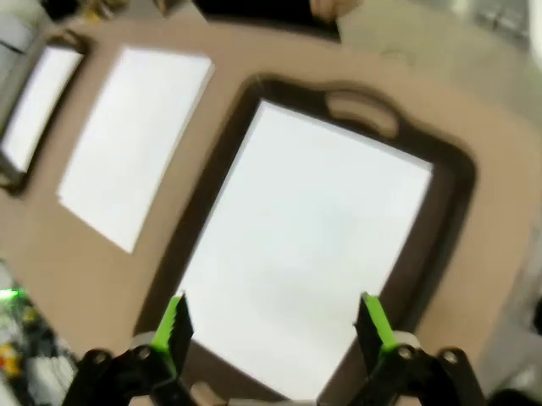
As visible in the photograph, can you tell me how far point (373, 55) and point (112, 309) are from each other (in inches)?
19.73

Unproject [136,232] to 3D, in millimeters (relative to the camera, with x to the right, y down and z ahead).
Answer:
(-190, 29, 397)

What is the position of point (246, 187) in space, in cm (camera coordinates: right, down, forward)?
(-3.0, -2.7, 35.2)

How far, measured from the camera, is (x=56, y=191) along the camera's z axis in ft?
1.54

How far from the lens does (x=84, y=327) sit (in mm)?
407

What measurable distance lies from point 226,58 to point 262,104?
0.10m

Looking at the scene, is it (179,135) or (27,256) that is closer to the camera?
(179,135)

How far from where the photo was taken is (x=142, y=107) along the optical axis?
426mm

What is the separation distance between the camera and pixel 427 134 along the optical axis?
0.931 ft

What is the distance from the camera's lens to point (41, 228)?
0.47 meters

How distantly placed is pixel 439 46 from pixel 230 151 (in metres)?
1.37

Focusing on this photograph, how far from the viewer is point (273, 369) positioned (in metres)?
0.32

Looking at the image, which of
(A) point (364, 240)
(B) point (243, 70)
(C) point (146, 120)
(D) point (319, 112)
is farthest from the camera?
(C) point (146, 120)

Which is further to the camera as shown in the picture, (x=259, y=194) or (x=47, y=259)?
(x=47, y=259)

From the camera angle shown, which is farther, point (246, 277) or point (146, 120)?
point (146, 120)

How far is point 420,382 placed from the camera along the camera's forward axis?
84 millimetres

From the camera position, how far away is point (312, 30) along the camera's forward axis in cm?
61.6

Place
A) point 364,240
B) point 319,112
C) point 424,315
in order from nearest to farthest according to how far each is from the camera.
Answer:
point 424,315, point 364,240, point 319,112

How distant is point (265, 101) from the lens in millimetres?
357

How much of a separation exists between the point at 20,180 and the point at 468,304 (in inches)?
30.89

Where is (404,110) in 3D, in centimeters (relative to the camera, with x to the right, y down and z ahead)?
(15.1, -11.6, 31.6)

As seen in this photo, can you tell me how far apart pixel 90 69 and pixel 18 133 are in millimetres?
289

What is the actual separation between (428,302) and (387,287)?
1.88 inches
